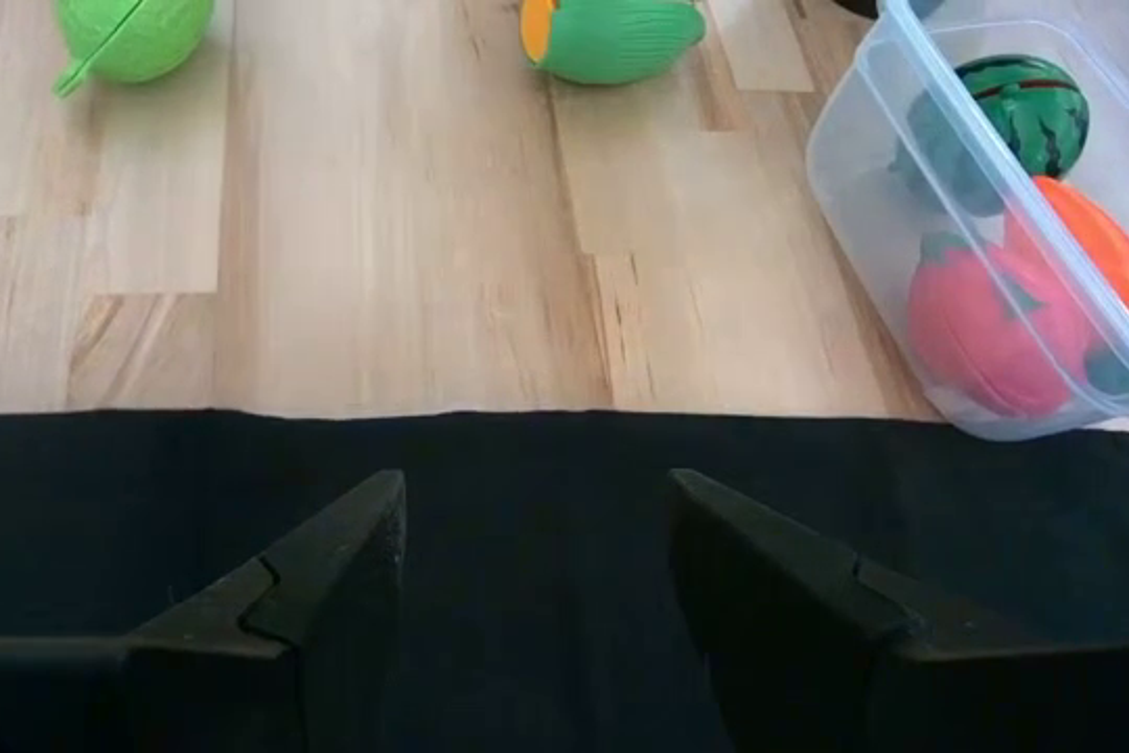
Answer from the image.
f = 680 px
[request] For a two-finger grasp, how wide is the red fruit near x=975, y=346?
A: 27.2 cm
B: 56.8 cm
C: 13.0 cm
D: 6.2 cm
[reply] D
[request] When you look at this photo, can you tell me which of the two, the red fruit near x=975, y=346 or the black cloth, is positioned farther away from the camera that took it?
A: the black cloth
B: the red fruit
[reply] B
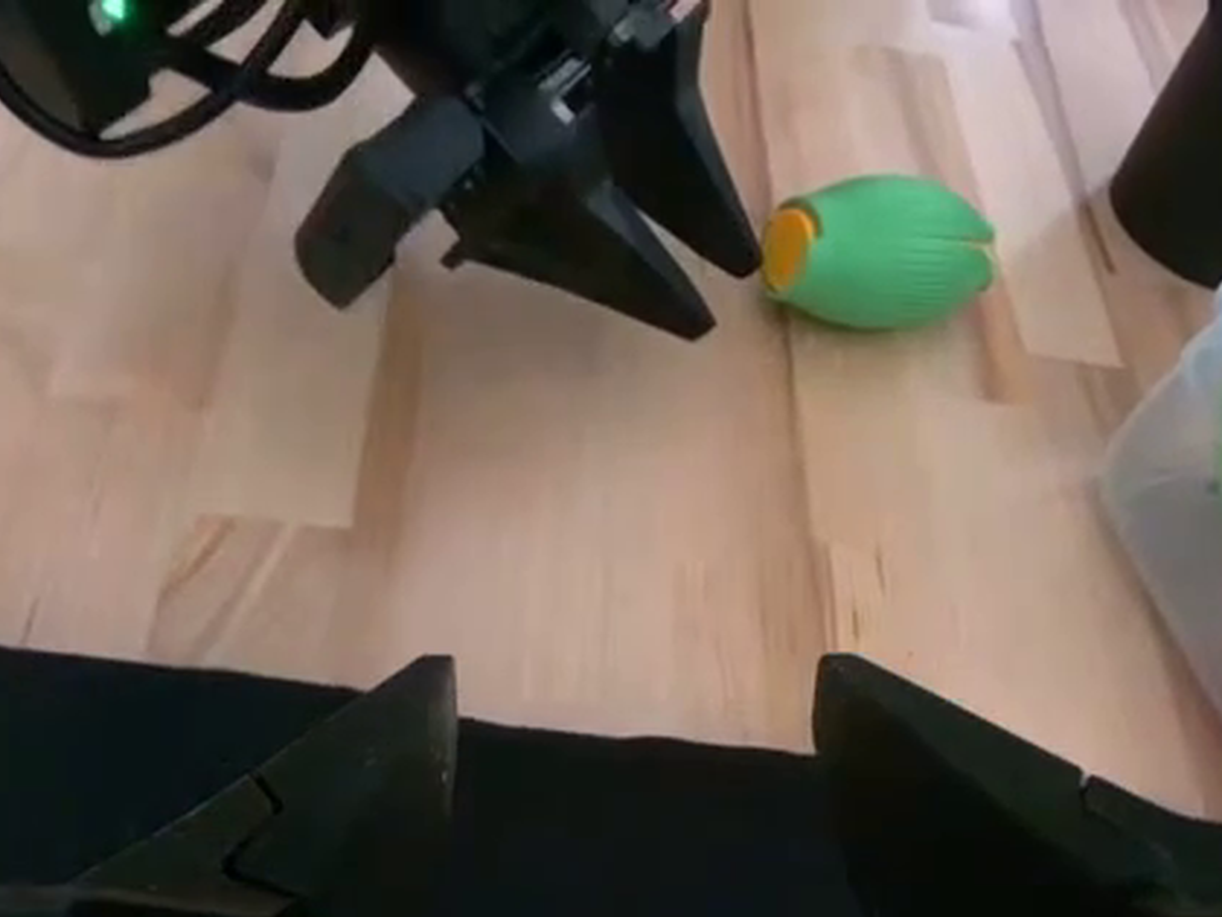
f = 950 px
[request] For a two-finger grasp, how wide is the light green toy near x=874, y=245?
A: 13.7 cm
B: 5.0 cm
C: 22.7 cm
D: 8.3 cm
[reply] B
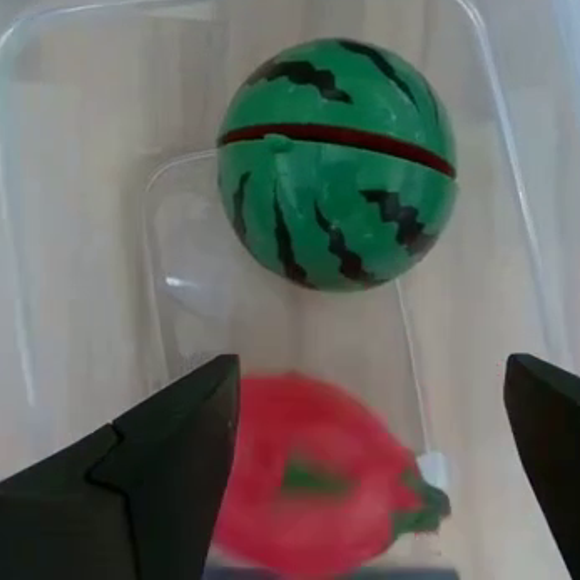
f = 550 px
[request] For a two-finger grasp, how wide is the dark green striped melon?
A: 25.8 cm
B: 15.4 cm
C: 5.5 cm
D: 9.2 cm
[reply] C
